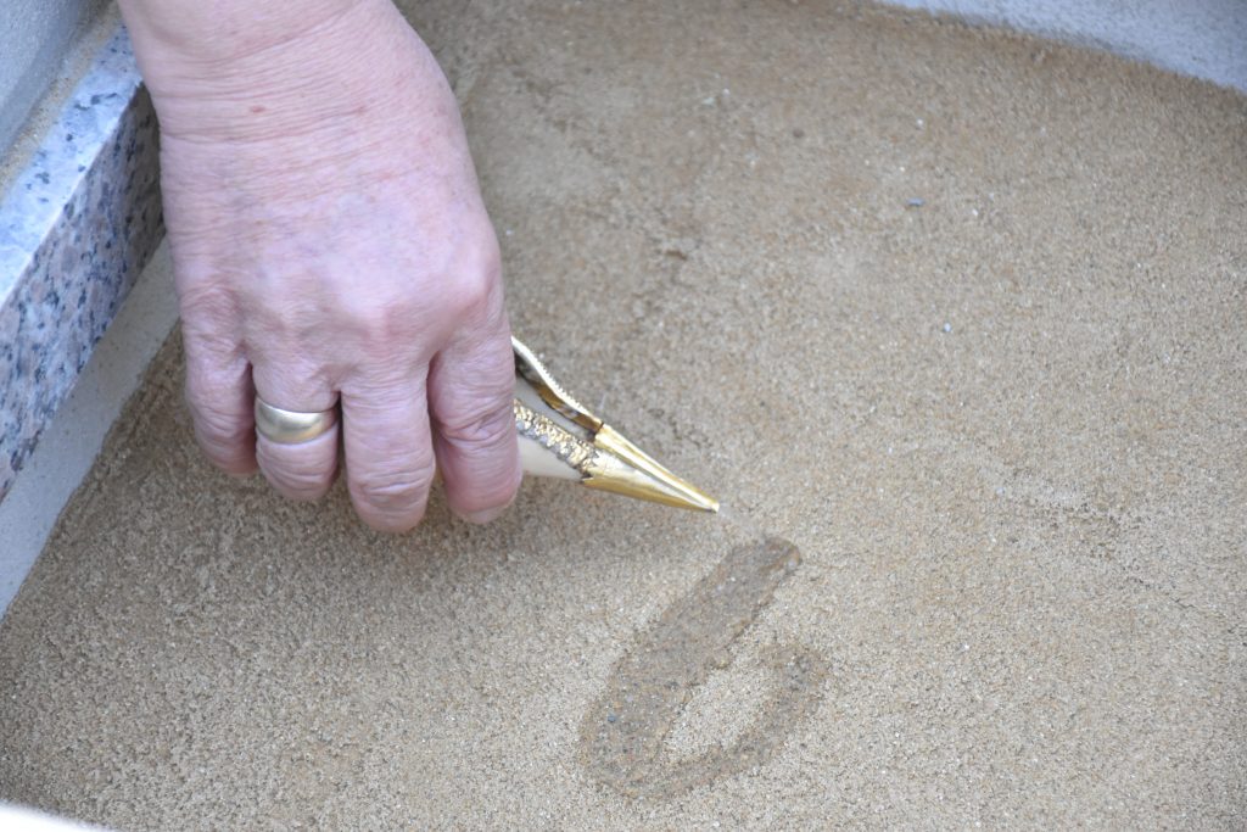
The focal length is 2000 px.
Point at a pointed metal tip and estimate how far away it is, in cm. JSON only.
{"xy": [642, 475], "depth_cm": 53.7}
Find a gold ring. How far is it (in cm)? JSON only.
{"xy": [291, 423], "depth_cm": 49.5}
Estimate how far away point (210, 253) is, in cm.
49.0
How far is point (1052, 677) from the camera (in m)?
0.54
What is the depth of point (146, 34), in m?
0.49
